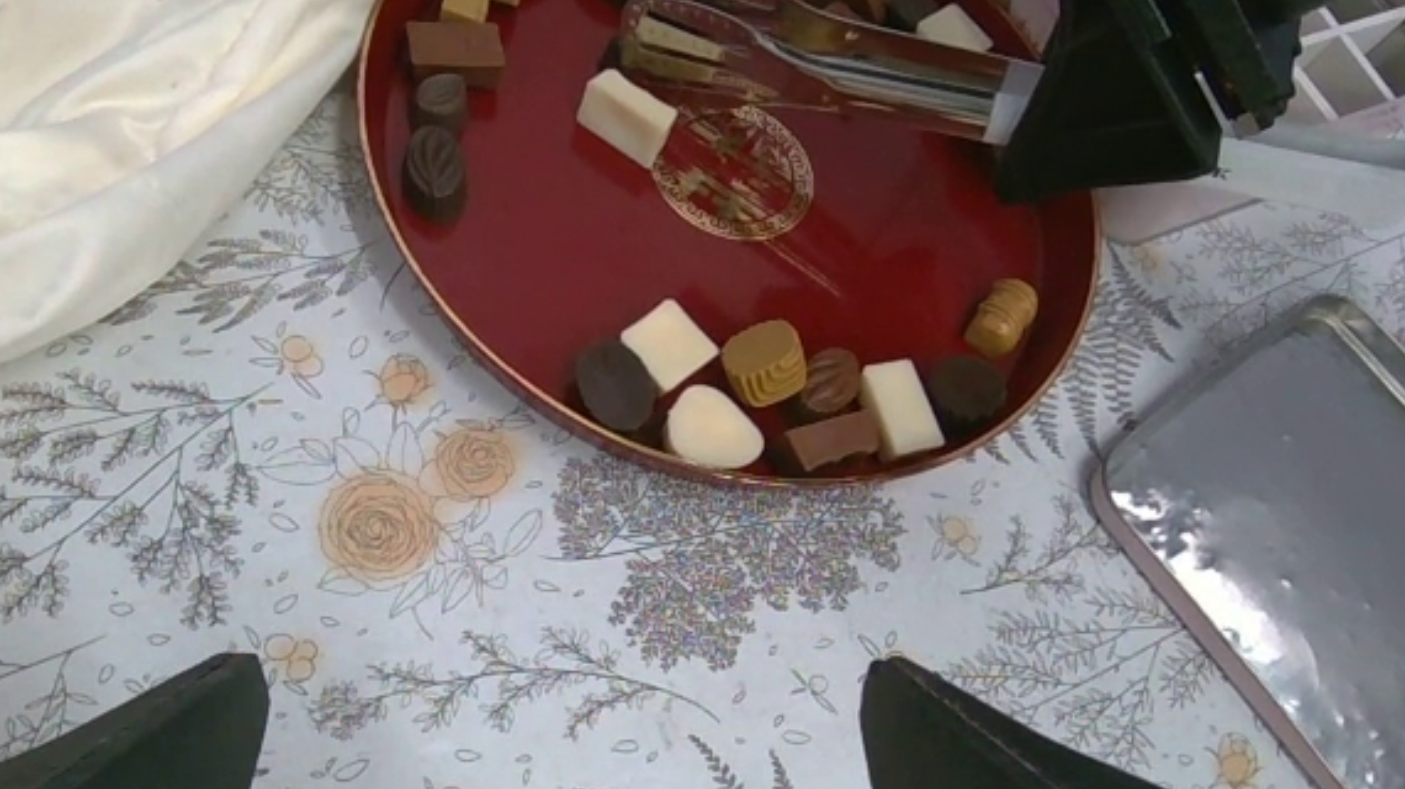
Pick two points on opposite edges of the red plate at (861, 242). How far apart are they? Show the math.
Physical span ~ 27.7 cm
Edges: (357, 74), (1024, 411)
Span in the image = sqrt((1024 - 357)**2 + (411 - 74)**2) = 747 px
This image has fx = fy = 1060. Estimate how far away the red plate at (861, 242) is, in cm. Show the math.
Depth = focal length * physical span / span in the image = 1060 * 27.7 / 747 = 39.3 cm
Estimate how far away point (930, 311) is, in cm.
42.6
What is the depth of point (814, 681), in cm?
36.6
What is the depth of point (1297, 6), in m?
0.302
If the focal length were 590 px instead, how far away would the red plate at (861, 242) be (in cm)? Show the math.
Depth = focal length * physical span / span in the image = 590 * 27.7 / 747 = 21.9 cm
